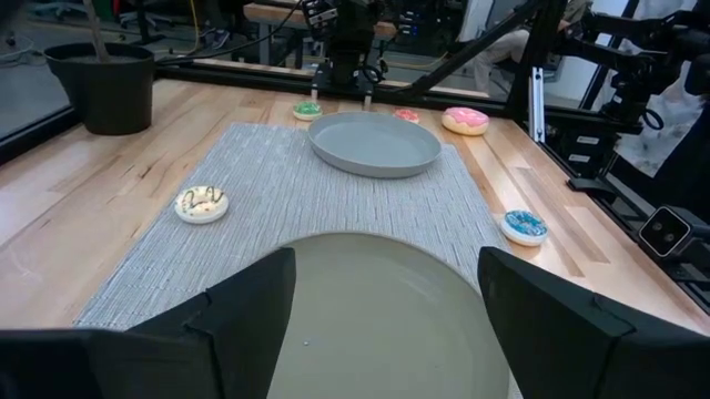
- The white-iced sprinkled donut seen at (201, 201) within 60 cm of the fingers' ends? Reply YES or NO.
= YES.
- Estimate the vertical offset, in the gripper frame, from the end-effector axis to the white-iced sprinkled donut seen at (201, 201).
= Down 6.3 cm.
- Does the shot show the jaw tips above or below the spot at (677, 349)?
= Above.
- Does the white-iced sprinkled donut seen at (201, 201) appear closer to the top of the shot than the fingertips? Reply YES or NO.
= YES.
